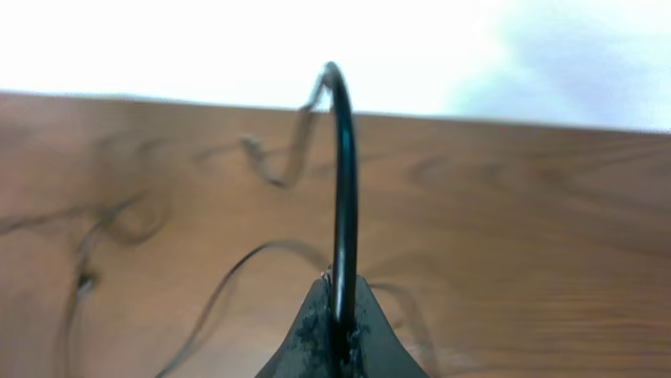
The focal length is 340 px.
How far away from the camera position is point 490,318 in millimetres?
385

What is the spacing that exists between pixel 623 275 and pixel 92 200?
0.740 metres

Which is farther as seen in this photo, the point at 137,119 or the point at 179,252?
the point at 137,119

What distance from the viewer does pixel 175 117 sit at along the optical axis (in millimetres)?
581

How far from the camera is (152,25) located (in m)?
0.433

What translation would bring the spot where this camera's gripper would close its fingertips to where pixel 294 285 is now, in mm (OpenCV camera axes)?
(-49, 91, 346)

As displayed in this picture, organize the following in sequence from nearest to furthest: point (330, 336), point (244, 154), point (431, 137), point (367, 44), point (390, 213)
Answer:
point (330, 336) < point (367, 44) < point (390, 213) < point (431, 137) < point (244, 154)

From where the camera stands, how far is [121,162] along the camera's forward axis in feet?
1.861

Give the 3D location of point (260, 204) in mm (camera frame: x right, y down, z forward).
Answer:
(-103, 24, 492)

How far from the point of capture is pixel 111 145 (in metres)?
0.585

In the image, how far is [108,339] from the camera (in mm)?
460

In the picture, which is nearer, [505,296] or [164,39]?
[505,296]

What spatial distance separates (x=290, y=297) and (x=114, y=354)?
25.2 cm

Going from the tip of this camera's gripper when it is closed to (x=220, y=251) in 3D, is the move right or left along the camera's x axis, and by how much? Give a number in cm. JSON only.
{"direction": "left", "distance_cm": 15.6}

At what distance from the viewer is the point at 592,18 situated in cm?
30.5

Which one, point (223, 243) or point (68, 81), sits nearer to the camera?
point (223, 243)

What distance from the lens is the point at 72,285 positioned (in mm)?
501

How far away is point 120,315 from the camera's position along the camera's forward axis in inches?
18.46

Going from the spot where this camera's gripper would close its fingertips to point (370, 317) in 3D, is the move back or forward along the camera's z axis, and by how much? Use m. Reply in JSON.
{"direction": "back", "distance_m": 0.024}

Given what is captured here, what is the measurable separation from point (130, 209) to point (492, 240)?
0.525 meters

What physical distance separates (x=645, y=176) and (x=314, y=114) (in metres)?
0.438

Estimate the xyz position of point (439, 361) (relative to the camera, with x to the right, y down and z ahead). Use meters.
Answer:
(0.121, 0.195, 0.379)

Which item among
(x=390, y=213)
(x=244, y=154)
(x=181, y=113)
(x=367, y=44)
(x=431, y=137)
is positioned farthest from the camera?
(x=181, y=113)

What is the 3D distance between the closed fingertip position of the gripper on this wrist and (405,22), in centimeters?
33.8

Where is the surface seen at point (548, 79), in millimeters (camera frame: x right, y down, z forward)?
(246, -123, 383)

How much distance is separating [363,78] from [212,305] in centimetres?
36.0

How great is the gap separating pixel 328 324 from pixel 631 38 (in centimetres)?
41.0
